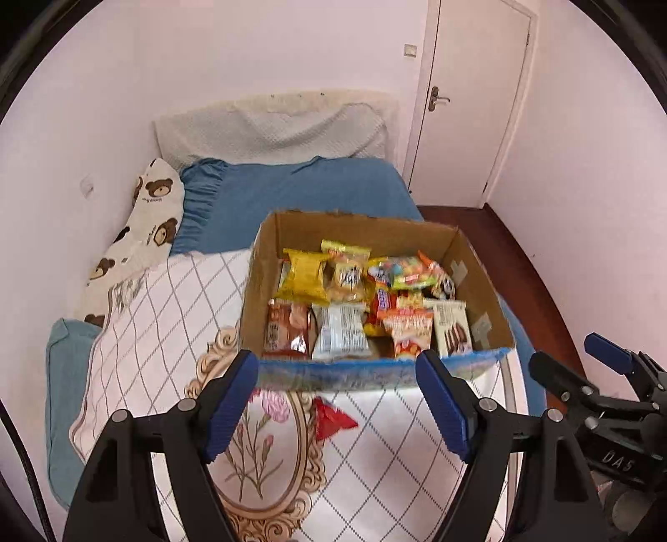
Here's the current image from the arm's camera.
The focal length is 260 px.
- depth reading for pixel x=204, y=375: 329 millimeters
- the door at pixel x=471, y=104 depth value: 1290 millimeters
- the bear-print pillow at pixel x=146, y=225 minus the white diamond-pattern quilt at pixel x=166, y=316 depth: 588 millimeters
- viewer distance to the red snack packet at pixel x=331, y=419: 312 millimeters
- pixel x=524, y=429 vs pixel x=527, y=166 closest: pixel x=524, y=429
- the cardboard box at pixel x=259, y=287 depth estimate: 336 millimeters
- 3D dist the cardboard box at pixel x=259, y=287 to the door at pixel x=471, y=104: 1889 millimeters
